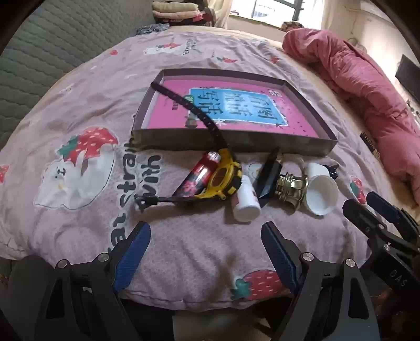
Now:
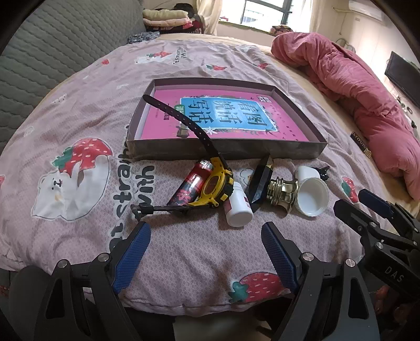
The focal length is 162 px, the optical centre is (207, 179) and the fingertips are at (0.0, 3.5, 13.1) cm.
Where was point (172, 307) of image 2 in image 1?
[172, 301]
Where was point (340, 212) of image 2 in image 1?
[349, 212]
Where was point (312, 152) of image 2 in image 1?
[322, 149]
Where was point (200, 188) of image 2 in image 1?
[207, 180]
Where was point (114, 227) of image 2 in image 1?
[117, 217]
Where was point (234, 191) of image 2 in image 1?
[242, 184]
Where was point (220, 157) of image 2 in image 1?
[229, 148]
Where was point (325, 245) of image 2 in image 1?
[331, 246]
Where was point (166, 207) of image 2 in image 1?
[171, 199]
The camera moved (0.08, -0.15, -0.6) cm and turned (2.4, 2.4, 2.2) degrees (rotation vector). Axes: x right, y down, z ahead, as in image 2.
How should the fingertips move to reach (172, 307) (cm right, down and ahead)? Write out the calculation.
Match in image 1: (172, 301)
Lens distortion: too large to triangulate
Estimated depth ≈ 13.3 cm
Right of the camera ≈ -3.8 cm
Down from the camera ≈ 13.9 cm
Offset = (right, down, depth) − fingertips = (-3.8, 13.9, 13.3) − (0.0, 3.5, 13.1) = (-3.8, 10.4, 0.2) cm
Between the fingers? no
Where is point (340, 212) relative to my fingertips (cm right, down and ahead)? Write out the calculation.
Match in image 1: (349, 212)
Lens distortion: too large to triangulate
Estimated depth ≈ 11.4 cm
Right of the camera ≈ 12.8 cm
Down from the camera ≈ 3.2 cm
Offset = (right, down, depth) − fingertips = (12.8, 3.2, 11.4) − (0.0, 3.5, 13.1) = (12.8, -0.3, -1.7) cm
Between the fingers? no
